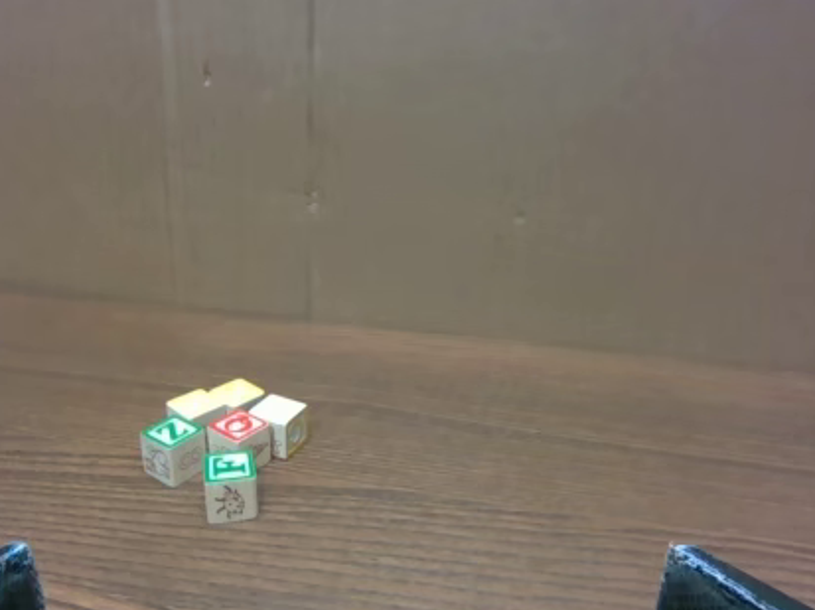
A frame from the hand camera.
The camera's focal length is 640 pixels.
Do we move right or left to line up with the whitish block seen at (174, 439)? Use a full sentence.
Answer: Horizontally, the whitish block seen at (174, 439) is offset from the gripper to the left.
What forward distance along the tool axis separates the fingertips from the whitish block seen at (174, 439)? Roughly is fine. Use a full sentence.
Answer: In the gripper's forward direction, the gap from the tips to the whitish block seen at (174, 439) measures 27 cm.
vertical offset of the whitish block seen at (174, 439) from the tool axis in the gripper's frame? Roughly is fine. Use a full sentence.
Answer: The gripper's vertical error to the whitish block seen at (174, 439), expressed in its own frame, is 15 cm down.
